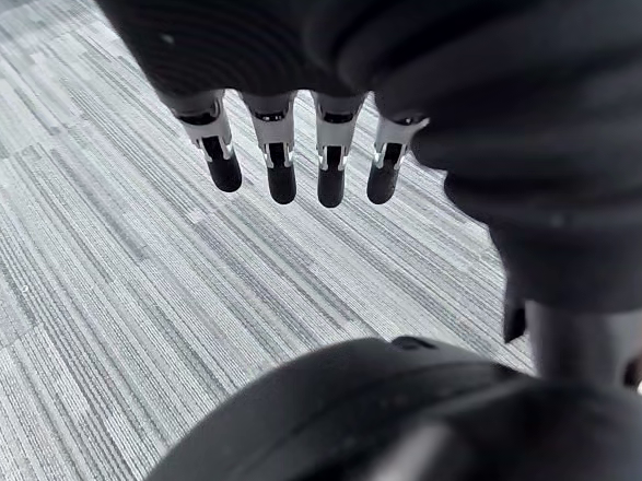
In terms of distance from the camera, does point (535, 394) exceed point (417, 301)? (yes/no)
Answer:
No
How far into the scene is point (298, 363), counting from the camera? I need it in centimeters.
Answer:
13.9 cm
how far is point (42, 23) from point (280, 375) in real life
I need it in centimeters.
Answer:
152.0 cm
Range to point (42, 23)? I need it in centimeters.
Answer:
110.7 cm
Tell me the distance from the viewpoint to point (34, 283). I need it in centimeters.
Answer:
60.4 cm
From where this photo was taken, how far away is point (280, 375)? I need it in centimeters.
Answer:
13.3 cm
